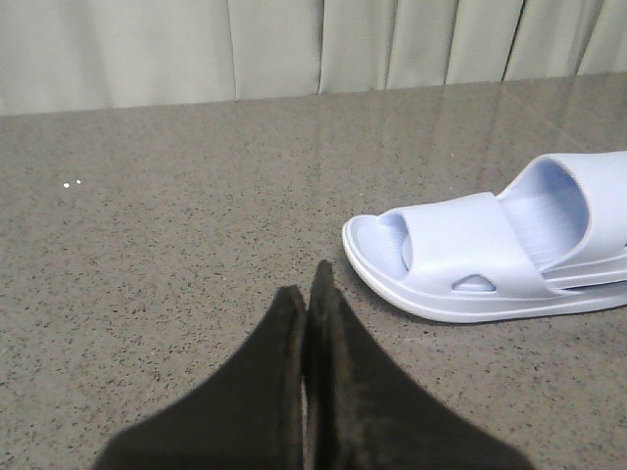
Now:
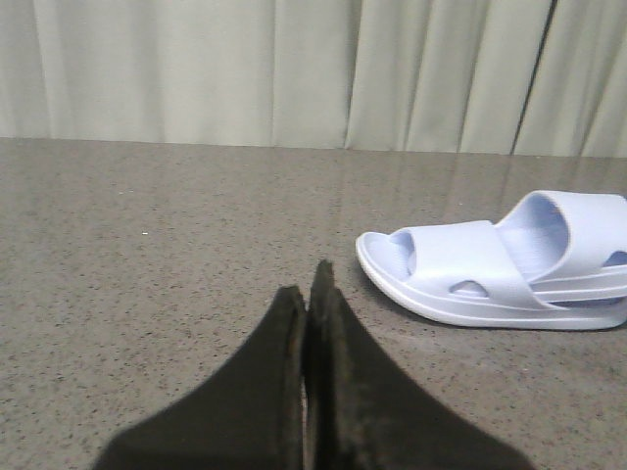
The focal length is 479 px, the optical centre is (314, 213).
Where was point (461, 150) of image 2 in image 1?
[448, 81]
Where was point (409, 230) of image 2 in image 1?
[401, 211]
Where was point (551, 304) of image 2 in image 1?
[565, 290]
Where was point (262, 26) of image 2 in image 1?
out of view
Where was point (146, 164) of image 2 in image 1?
[93, 141]
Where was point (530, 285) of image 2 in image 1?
[542, 274]
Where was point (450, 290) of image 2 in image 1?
[452, 287]
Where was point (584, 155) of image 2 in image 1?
[581, 73]
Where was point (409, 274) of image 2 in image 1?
[404, 270]
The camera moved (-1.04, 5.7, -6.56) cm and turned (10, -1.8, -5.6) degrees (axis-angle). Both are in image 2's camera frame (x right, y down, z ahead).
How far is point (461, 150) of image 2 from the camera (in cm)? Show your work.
Same point in image 1: (448, 81)
Lens distortion: small
Corrected for the turn = (448, 81) rotated by (-10, 1.8, 5.6) degrees = (468, 181)
Shift in y = 181 - 150 = 31 px
Pixels from centre = 181 - 213 = -32 px
Depth = (focal length * move down - pixels from centre * move ahead) / shift = (479 * 5.7 - (-32) * (-6.56)) / 31 = (2730.3 - 209.92) / 31 = 2520.38 / 31 = 81.3 cm
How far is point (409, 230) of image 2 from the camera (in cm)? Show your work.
Same point in image 1: (401, 211)
Lens distortion: small
Corrected for the turn = (401, 211) rotated by (-10, 1.8, 5.6) degrees = (414, 305)
Shift in y = 305 - 230 = 75 px
Pixels from centre = 305 - 213 = 92 px
Depth = (focal length * move down - pixels from centre * move ahead) / shift = (479 * 5.7 - 92 * (-6.56)) / 75 = (2730.3 - (-603.52)) / 75 = 3333.82 / 75 = 44.5 cm
